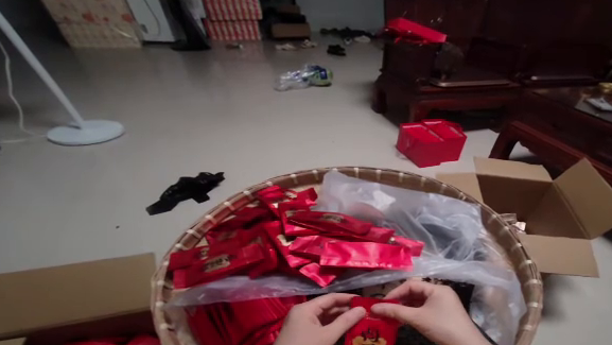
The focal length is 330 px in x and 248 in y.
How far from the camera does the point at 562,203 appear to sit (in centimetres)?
96.8

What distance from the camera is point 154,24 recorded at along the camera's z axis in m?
4.357

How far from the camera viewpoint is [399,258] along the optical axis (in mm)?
496

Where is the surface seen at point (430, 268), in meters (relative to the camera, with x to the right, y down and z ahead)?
(0.193, 0.197, 0.468)

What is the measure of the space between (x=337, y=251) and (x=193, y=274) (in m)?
0.242

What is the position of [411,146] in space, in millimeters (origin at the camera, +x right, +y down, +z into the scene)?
(561, -191, 1728)

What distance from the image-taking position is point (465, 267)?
0.461m

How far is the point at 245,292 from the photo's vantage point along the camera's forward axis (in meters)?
0.516

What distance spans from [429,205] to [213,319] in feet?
1.518

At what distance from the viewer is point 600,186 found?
829mm

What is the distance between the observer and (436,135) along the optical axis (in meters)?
1.673

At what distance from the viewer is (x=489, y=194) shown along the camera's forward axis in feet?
5.182

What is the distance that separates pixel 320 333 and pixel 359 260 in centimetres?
20.6

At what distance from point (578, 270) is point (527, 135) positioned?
38.16 inches

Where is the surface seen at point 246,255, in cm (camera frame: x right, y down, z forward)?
(-9.7, 18.6, 57.5)

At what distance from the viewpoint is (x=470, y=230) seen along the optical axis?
575 millimetres
